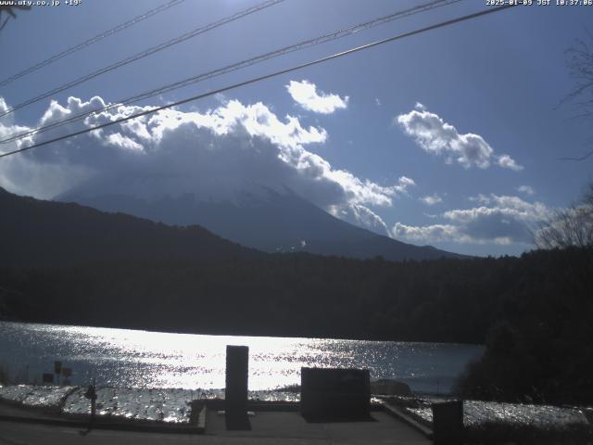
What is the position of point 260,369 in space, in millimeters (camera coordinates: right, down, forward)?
(-3195, 13151, 65938)

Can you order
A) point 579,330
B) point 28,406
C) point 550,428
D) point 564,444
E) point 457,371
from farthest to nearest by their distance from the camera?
point 457,371 → point 579,330 → point 28,406 → point 550,428 → point 564,444

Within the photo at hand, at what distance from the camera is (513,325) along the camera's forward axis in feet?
153

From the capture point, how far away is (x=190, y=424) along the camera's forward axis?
1633cm

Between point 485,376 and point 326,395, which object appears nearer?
point 326,395

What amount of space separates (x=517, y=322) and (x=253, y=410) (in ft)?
115

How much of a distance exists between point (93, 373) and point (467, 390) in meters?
29.0

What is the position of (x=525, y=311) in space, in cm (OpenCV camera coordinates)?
(1954, 754, 6275)

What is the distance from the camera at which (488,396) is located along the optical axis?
119 ft

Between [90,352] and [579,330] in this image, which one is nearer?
[579,330]

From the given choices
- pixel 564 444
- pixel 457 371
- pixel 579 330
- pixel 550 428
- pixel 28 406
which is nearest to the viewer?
pixel 564 444

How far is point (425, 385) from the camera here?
5669 centimetres

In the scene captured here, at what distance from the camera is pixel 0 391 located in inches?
780

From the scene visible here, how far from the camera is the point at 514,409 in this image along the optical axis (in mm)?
19453

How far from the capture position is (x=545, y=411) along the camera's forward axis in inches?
758

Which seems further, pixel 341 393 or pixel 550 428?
pixel 341 393

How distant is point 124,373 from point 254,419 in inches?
1695

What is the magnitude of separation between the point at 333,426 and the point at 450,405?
3440mm

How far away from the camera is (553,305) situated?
42.6 meters

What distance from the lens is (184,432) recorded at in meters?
15.8

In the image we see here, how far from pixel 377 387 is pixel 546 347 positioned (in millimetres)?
10871

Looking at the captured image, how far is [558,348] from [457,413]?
2363cm

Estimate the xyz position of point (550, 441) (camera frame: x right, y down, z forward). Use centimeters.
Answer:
(456, 393, 1321)
